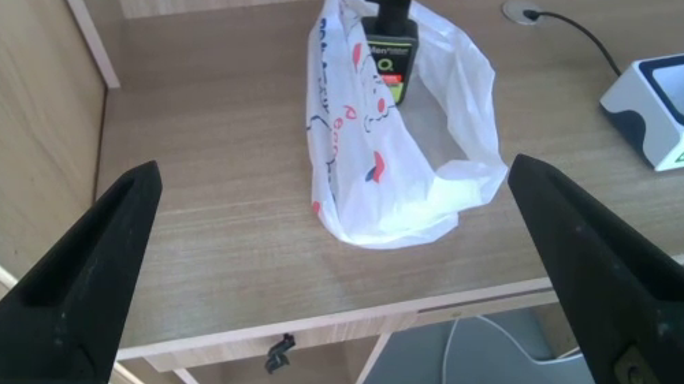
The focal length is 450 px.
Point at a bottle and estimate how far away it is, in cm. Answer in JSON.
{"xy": [387, 45], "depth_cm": 45.5}
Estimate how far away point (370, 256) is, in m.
0.422
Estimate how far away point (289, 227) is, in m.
0.440
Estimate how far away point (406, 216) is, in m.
0.324
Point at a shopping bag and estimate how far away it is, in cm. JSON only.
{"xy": [401, 142], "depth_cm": 33.2}
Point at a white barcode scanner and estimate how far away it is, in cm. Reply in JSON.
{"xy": [673, 110], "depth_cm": 45.0}
